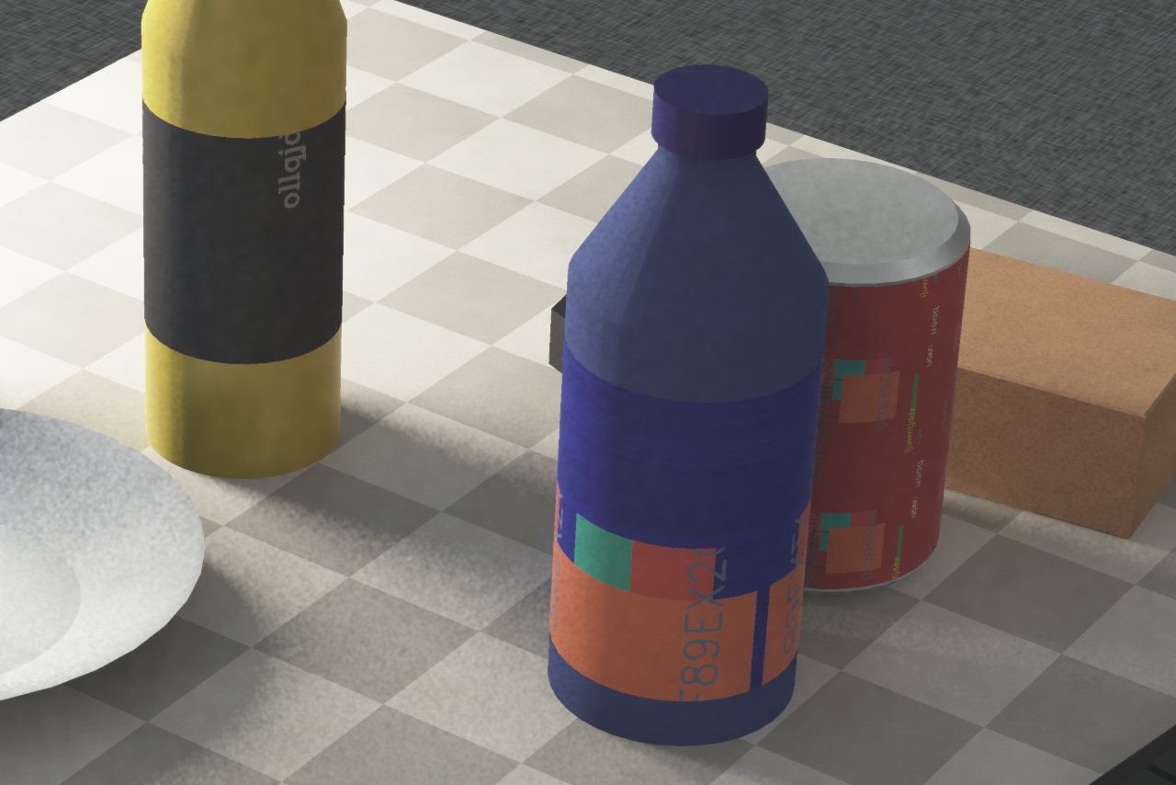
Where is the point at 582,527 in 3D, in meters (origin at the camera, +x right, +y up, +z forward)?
(-0.002, -0.036, 1.082)

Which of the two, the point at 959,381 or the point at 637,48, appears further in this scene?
the point at 637,48

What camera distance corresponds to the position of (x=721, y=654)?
108.8cm

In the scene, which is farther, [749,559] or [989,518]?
[989,518]

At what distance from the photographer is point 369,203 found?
1374 millimetres

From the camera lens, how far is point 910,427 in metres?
1.146

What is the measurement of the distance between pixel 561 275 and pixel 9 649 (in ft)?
0.940

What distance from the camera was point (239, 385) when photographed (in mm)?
1196

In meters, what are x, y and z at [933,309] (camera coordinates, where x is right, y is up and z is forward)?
(0.098, 0.023, 1.130)

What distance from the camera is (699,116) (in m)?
1.028

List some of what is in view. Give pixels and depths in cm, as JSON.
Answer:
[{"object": "box", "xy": [1063, 395], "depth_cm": 119.3}]

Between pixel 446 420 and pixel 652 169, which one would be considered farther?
pixel 446 420

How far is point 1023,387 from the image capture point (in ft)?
3.931

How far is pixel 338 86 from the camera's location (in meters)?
1.169

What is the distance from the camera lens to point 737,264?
103.9 cm

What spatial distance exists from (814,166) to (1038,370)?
0.098 meters

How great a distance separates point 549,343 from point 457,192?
12.3cm

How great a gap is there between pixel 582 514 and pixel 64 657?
0.495ft
